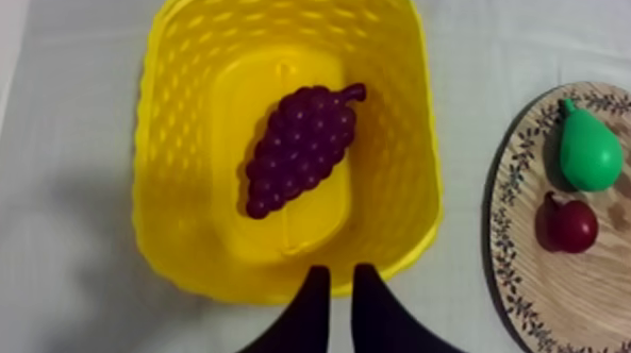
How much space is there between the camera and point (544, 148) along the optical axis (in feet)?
1.20

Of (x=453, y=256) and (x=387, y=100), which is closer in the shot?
(x=387, y=100)

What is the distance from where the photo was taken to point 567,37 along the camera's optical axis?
0.40m

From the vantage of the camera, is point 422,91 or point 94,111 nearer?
point 422,91

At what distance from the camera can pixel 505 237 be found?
0.35m

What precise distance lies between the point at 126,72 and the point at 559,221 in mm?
440

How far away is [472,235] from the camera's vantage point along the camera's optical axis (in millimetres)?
357

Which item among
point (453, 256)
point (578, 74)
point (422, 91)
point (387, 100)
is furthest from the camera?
point (578, 74)

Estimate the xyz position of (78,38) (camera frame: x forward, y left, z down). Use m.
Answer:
(0.380, 0.262, -0.152)

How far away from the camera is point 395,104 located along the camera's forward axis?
1.005 feet

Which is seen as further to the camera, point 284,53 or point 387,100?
point 284,53

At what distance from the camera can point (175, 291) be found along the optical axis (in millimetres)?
340

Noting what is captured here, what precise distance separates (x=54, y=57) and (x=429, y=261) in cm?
44.3

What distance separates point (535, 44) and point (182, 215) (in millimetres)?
400

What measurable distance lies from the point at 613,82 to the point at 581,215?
0.21 meters

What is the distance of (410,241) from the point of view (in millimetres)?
254

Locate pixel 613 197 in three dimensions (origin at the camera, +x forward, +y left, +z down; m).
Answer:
(0.364, -0.325, 0.021)

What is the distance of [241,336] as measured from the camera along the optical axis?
334 millimetres

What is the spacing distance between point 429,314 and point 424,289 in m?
0.02

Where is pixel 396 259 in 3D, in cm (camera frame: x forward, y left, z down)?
(24.4, -4.9, 5.1)

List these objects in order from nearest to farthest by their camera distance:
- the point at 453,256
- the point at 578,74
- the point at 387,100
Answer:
the point at 387,100 → the point at 453,256 → the point at 578,74

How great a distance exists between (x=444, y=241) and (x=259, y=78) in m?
0.23

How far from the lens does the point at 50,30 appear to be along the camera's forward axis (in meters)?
0.38
